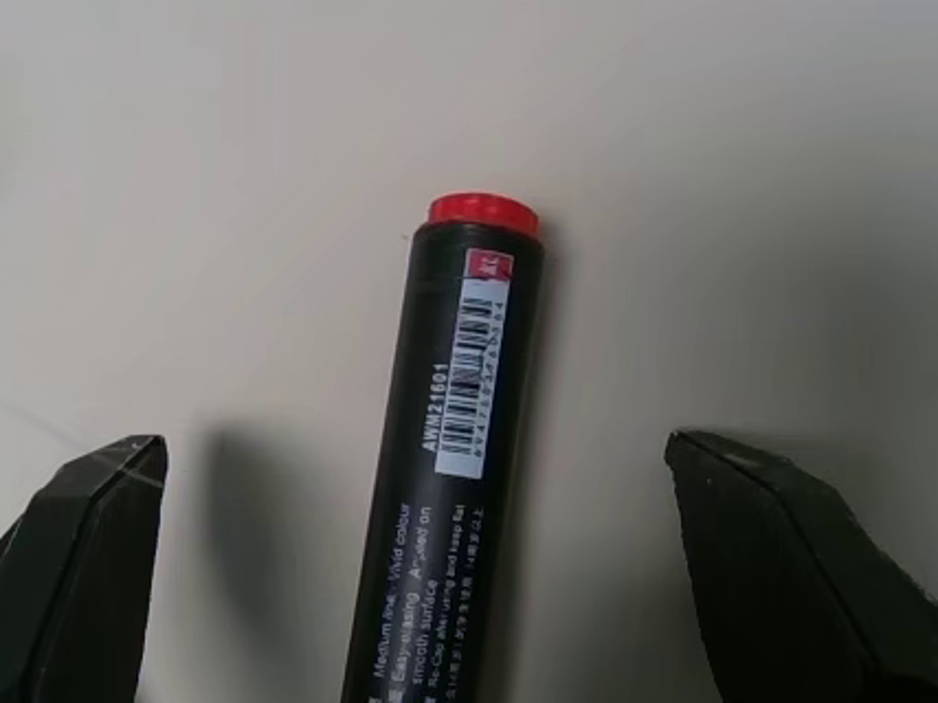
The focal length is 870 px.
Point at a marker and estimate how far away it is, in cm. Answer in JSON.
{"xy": [444, 528], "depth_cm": 11.1}
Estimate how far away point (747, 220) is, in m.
0.121
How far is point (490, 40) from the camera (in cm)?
13.1
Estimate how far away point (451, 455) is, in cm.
11.2
